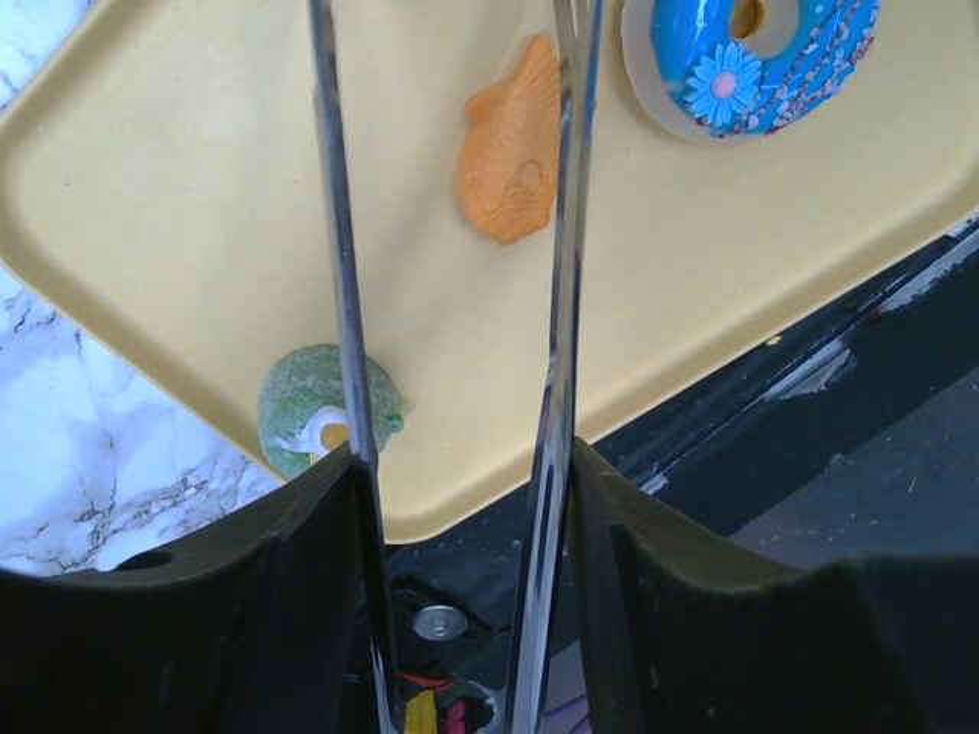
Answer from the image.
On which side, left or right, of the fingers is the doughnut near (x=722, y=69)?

right

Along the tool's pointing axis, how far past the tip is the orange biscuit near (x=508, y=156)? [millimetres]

92 mm

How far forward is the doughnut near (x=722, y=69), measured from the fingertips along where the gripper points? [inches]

3.4 in

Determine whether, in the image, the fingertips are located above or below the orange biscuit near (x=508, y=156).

below

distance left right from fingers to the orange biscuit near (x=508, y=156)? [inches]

0.4 in right

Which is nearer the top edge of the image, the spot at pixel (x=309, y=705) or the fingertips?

the fingertips

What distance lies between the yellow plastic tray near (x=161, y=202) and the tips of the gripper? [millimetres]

145 mm

